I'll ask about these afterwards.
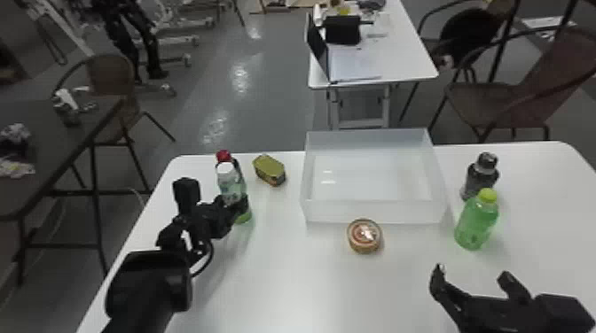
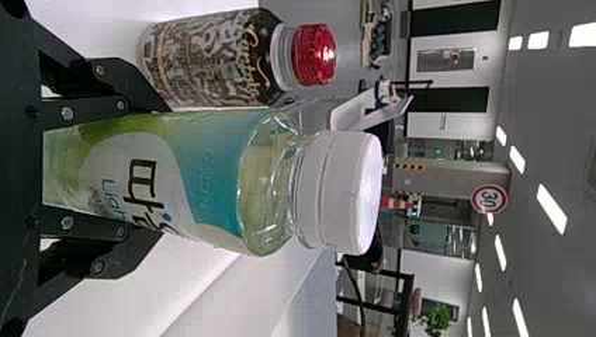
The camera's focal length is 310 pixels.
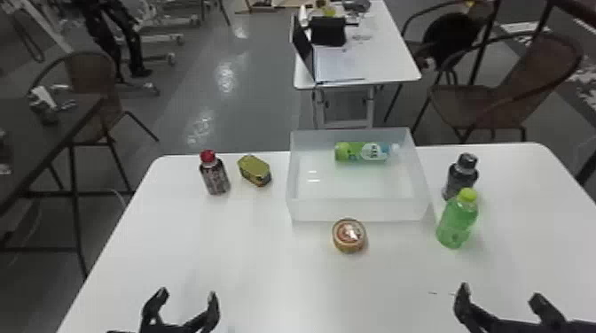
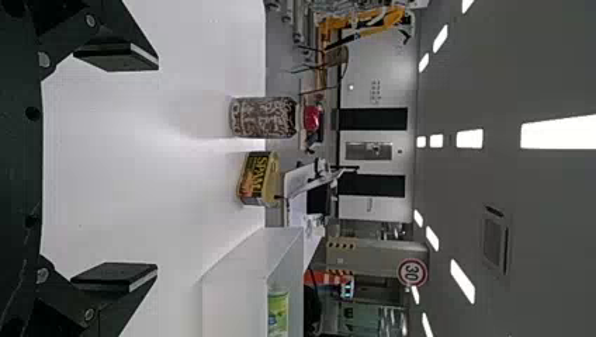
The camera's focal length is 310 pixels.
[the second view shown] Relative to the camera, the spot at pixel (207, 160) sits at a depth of 0.10 m.
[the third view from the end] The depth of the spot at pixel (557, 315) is 4.04 m.
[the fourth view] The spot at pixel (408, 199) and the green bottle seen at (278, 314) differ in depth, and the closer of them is the green bottle seen at (278, 314).
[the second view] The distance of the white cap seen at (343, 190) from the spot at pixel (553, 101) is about 6.05 m.
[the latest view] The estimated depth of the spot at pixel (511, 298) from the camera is 3.46 m.
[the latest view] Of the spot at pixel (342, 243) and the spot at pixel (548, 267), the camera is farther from the spot at pixel (342, 243).
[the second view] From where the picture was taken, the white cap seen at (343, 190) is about 0.09 m away.
